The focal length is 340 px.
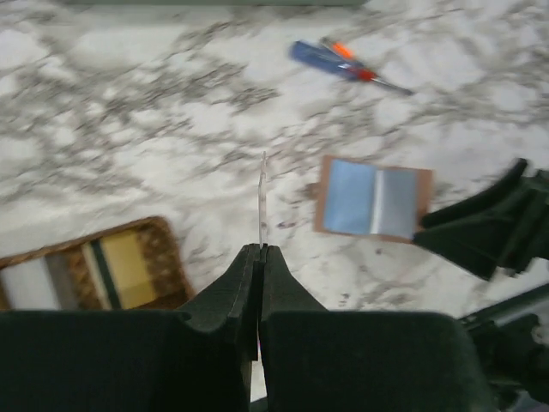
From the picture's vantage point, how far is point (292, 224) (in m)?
0.442

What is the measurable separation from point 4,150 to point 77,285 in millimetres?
158

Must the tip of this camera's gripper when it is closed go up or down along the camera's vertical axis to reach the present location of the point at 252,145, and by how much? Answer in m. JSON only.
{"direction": "up", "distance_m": 0.101}

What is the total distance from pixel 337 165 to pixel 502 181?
191 millimetres

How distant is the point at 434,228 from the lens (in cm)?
34.8

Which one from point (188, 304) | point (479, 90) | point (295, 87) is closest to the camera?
point (188, 304)

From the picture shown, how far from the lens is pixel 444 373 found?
0.030m

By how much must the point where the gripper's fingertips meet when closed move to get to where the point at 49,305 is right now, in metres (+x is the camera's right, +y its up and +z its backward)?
(-0.203, -0.068, -0.156)

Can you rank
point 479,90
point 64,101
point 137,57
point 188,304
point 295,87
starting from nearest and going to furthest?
1. point 188,304
2. point 64,101
3. point 137,57
4. point 295,87
5. point 479,90

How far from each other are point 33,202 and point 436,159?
53.5 centimetres

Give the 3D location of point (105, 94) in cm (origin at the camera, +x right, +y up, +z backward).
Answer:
(-19.3, 13.0, -37.5)

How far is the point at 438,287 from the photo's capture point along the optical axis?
1.696ft

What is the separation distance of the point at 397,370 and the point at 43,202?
1.365 feet

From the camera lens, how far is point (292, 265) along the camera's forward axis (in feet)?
1.449

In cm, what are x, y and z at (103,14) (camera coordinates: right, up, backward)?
(-19.7, 22.1, -37.5)

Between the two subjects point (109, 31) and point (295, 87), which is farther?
point (295, 87)

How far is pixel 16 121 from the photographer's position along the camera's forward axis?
348mm

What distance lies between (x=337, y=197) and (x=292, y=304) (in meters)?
0.381

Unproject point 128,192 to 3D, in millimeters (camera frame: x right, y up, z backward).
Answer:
(-170, 20, -381)

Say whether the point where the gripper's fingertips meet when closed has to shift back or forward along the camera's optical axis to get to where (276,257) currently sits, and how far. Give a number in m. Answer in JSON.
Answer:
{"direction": "back", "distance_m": 0.024}

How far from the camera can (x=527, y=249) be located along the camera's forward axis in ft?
0.978

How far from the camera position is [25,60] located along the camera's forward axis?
1.153 feet

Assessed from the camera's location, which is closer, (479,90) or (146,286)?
(146,286)

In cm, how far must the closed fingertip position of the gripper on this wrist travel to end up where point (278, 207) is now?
28.8

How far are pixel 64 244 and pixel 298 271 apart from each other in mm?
272

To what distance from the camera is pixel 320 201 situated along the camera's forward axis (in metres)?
0.452

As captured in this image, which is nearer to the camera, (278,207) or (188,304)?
(188,304)
